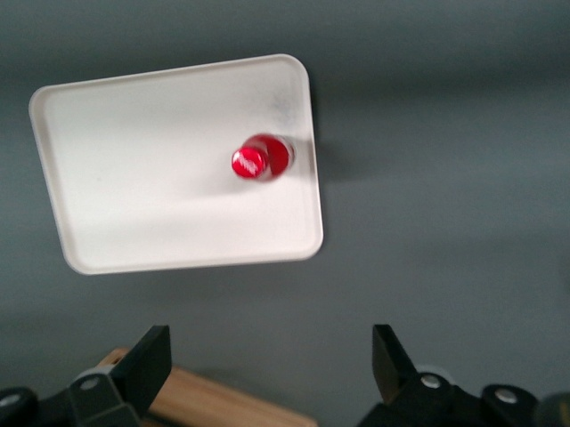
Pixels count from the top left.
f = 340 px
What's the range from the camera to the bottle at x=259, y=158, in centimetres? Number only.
27.6

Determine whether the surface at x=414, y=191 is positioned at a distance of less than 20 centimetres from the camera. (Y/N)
N

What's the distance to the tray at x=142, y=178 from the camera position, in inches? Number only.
18.7

